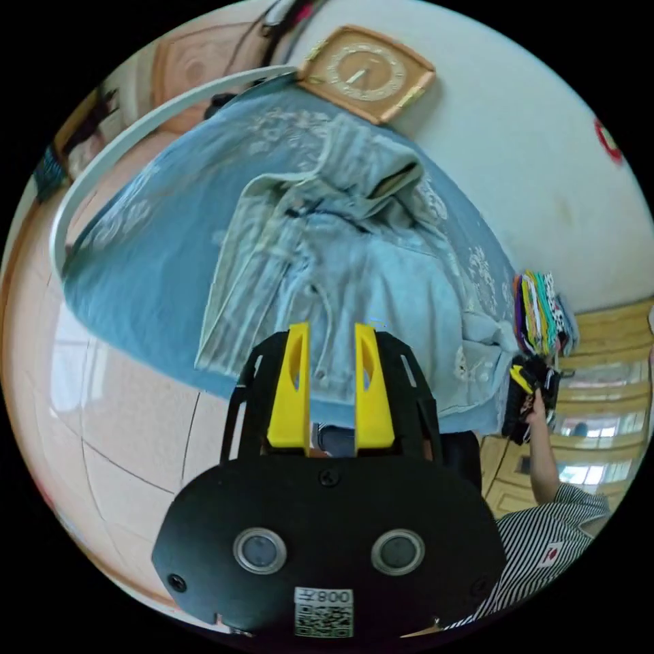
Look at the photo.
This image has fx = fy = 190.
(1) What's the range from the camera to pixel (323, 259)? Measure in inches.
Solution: Roughly 13.0 in.
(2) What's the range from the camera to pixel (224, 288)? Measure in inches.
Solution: Roughly 10.1 in.
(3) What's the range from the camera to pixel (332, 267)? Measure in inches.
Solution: Roughly 13.3 in.
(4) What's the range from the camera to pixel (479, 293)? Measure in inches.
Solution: Roughly 25.2 in.
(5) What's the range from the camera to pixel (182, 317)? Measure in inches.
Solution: Roughly 9.1 in.
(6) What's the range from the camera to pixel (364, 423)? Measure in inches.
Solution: Roughly 2.7 in.
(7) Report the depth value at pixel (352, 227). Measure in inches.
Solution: Roughly 14.0 in.
